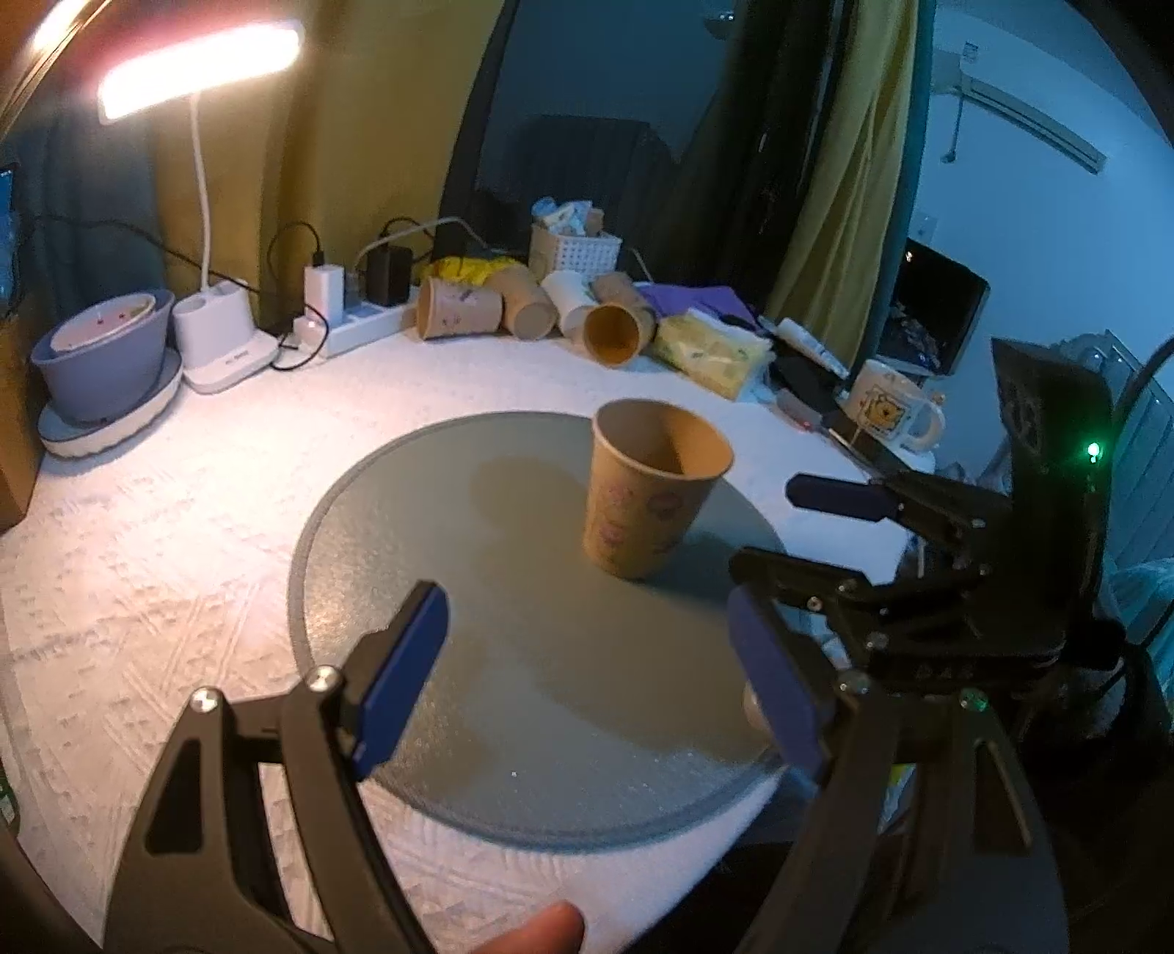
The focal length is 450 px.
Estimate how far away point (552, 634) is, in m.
0.22
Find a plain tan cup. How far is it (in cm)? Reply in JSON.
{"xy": [629, 521], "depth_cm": 22.1}
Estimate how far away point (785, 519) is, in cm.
33.8
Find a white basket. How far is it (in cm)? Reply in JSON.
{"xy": [552, 253], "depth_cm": 53.5}
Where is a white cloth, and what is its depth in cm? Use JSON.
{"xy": [205, 494], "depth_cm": 22.4}
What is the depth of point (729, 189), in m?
0.99
